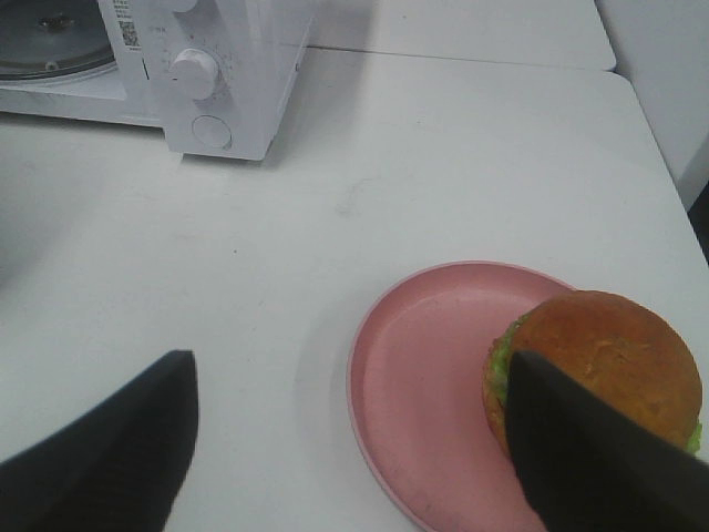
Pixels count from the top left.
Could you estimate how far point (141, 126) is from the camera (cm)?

Depth: 57.7 centimetres.

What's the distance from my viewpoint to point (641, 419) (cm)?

Depth: 27.7 centimetres.

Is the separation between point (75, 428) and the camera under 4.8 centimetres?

no

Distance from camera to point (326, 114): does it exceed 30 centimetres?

yes

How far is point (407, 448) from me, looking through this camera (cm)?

Roughly 35.3 centimetres from the viewpoint.

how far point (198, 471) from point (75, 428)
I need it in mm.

Best guess: 292 millimetres.

